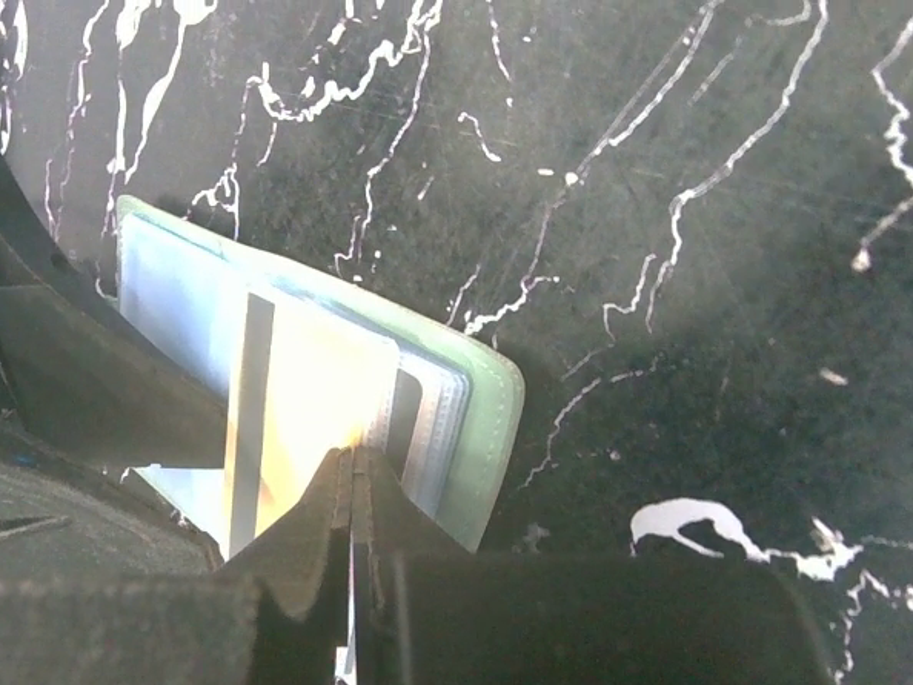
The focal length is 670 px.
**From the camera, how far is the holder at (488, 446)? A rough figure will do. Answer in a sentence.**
The depth is 0.14 m.

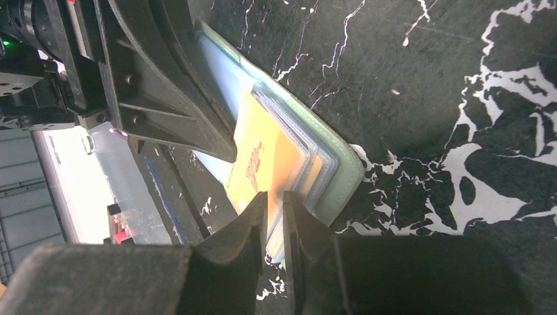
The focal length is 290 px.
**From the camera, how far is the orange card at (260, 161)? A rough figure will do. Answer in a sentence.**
The depth is 0.17 m.

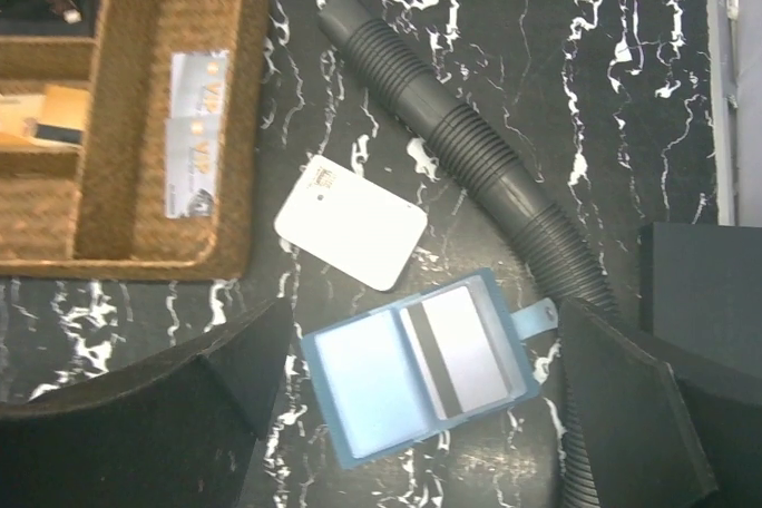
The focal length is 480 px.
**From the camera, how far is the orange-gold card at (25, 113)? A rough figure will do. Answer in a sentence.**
The depth is 0.40 m.

